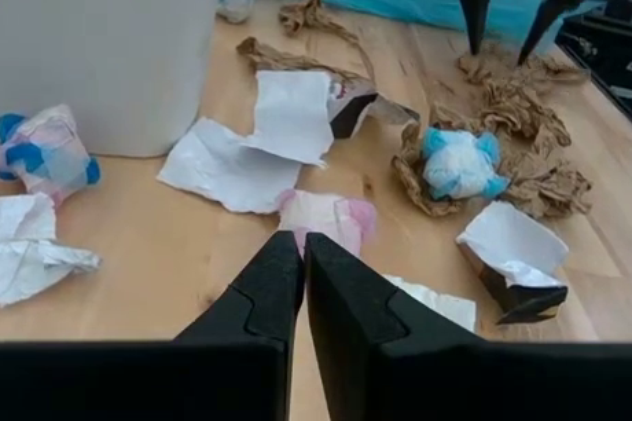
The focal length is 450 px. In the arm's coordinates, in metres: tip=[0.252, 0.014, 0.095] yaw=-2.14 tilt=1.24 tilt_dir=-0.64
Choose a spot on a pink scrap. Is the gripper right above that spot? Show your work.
Pink scrap: at (330, 218)
Where the gripper would land: below the picture
Gap right in the picture: about 0.040 m
Gap up in the picture: about 0.096 m
Picture right, in the arm's axes = (cos(yaw), sin(yaw)) = (cos(-2.14), sin(-2.14)) = (-0.539, -0.842)
Picture up, in the arm's axes = (-sin(yaw), cos(yaw)) = (0.842, -0.539)
Move = gap right * picture right + gap up * picture up = 0.040 * (-0.539, -0.842) + 0.096 * (0.842, -0.539) = (0.059, -0.085) m
New position = tip + move = (0.252, 0.014) + (0.059, -0.085) = (0.311, -0.071) m
Distance to move = sqrt(0.059^2 + (-0.085)^2) = 0.103 m
Lined up (within 0.02 m)? 0.103 >= 0.02, so no
